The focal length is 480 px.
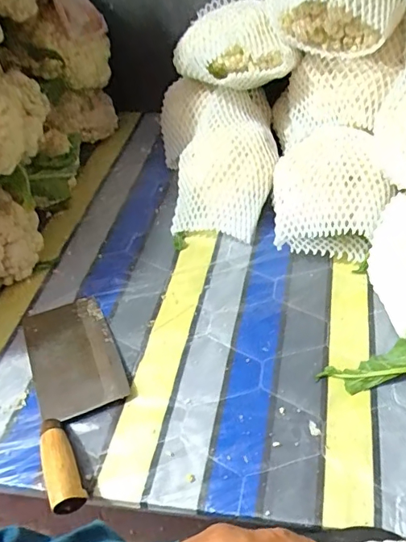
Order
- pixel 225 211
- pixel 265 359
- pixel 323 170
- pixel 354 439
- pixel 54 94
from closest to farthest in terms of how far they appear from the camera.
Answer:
pixel 354 439 → pixel 265 359 → pixel 323 170 → pixel 225 211 → pixel 54 94

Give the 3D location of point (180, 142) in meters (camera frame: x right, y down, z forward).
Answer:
(-0.034, -0.220, 0.872)

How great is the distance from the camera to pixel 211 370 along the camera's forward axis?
1.863 feet

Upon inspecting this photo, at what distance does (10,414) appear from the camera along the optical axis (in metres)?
0.54

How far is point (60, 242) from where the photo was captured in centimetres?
73.7

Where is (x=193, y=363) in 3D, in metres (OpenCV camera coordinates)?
(-0.010, 0.113, 0.580)

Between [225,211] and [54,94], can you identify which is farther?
[54,94]

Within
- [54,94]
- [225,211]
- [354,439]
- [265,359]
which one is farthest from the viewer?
[54,94]

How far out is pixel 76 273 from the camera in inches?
27.27

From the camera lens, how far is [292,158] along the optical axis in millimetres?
698

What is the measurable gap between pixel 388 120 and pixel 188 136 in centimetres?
34.7

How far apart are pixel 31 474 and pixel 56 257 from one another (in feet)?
1.04

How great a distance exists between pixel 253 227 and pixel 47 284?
29.8 cm

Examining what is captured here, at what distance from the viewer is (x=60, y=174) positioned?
73.1cm

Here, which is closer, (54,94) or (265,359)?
(265,359)

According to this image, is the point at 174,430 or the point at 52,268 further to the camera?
the point at 52,268

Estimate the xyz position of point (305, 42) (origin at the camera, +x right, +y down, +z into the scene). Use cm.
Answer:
(14.4, -31.1, 68.1)

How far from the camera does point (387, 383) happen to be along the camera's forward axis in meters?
0.52

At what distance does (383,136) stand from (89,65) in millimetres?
483

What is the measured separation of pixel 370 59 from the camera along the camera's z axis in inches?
26.87

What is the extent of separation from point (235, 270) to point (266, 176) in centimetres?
15.1

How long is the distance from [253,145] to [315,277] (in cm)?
21.4

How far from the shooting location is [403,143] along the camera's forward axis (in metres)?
0.58
